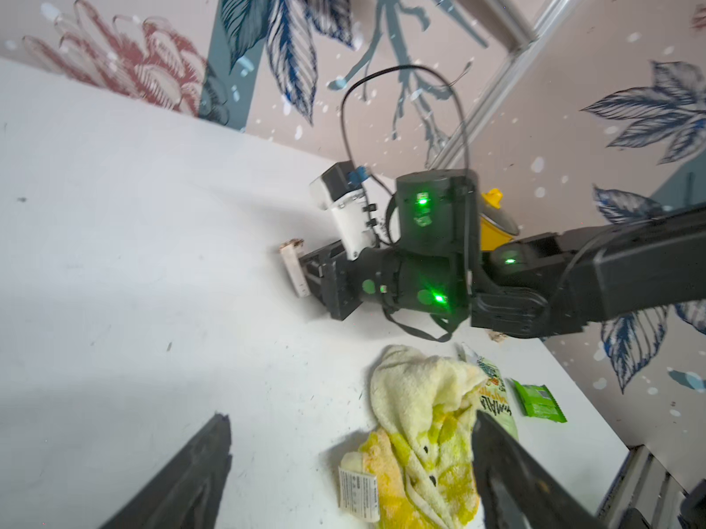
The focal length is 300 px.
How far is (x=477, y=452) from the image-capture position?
0.302 ft

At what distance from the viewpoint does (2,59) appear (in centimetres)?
36.7

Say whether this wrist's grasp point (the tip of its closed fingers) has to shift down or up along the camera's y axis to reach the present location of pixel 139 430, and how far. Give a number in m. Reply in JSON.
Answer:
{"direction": "down", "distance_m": 0.060}

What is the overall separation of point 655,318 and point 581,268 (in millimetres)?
514

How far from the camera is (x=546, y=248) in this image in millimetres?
258

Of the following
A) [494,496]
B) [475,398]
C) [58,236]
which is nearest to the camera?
[494,496]

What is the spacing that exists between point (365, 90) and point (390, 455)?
65.5 cm

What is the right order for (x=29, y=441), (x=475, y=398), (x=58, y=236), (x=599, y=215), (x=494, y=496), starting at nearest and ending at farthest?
(x=494, y=496)
(x=29, y=441)
(x=58, y=236)
(x=475, y=398)
(x=599, y=215)

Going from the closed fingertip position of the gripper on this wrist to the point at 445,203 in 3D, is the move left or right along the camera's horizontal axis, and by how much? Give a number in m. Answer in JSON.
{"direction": "right", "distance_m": 0.074}

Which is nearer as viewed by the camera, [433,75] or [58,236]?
[58,236]

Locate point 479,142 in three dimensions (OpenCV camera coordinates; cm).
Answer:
(35.1, -31.8, 82.5)

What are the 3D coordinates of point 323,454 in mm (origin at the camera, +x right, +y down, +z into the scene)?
(-26, 154, 260)

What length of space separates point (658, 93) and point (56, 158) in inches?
36.06

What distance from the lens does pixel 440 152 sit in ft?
2.917

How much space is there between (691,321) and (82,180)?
90.0 centimetres

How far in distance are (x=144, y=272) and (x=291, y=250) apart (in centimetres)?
14.7

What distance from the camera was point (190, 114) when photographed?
0.535 metres

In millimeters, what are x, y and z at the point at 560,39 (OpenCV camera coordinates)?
(473, -483, 676)

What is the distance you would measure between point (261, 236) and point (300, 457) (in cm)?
25.5

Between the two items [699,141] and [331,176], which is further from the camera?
[699,141]

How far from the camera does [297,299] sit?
361mm

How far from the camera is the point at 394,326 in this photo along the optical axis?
0.420 meters

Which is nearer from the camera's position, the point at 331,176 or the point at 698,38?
the point at 331,176

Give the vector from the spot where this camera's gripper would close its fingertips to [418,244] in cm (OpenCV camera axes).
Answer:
(5.7, -6.5, 15.7)

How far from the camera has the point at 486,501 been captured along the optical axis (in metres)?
0.087

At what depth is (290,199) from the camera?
0.499 metres

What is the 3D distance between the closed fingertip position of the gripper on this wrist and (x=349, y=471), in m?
0.173
